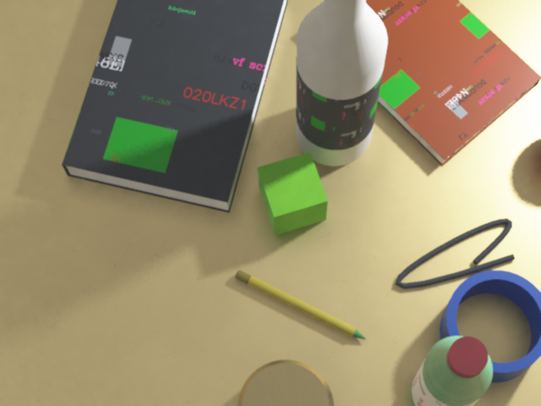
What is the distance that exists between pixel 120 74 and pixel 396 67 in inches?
10.84

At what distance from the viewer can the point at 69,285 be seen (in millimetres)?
1026

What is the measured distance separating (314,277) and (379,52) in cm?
24.3

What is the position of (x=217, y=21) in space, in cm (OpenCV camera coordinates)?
(-5.3, -18.3, 108.8)

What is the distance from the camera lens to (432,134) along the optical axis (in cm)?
105.5

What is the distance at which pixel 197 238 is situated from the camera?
104.0 cm

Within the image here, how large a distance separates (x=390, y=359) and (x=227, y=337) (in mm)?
152

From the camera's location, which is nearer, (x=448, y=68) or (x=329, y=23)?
(x=329, y=23)

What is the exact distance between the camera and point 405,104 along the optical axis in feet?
3.499

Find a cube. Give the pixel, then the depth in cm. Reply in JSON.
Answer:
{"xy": [292, 193], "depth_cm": 99.9}

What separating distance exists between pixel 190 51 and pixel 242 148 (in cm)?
11.8

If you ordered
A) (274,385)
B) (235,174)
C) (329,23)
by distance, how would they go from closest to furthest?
1. (329,23)
2. (274,385)
3. (235,174)

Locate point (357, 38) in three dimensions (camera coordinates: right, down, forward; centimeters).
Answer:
(7.0, -13.1, 86.1)

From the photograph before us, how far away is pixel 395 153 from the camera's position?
106.7 centimetres

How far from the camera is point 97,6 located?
1131 millimetres

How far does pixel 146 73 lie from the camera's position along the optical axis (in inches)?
42.10

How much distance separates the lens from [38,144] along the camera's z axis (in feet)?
3.536

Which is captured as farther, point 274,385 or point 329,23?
point 274,385
